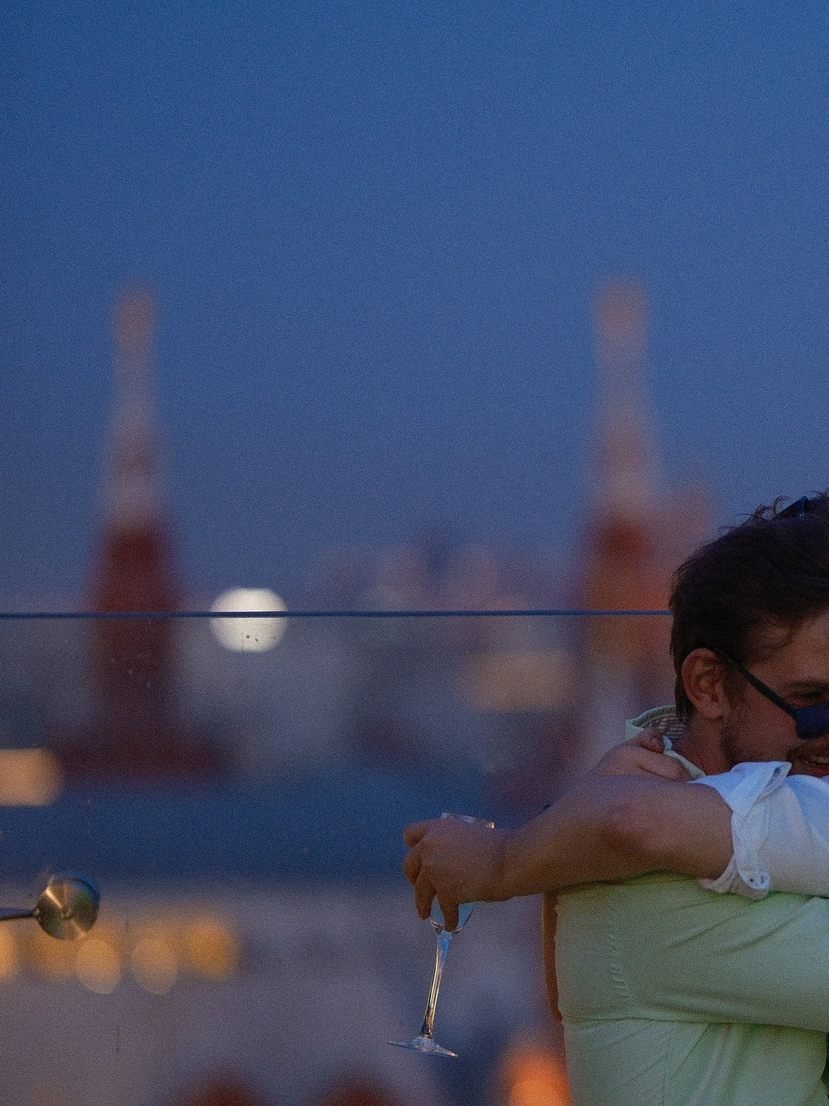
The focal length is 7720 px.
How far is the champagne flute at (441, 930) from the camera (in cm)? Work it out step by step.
Edge pixels: (491, 822), (420, 1053)
Physical size ≈ 21.4 cm
Size in the image = √((491 - 420)² + (1053 - 822)²) = 242 px
Distance = focal length · physical size / size in the image = 7720 · 21.4 / 242 = 682.7 cm
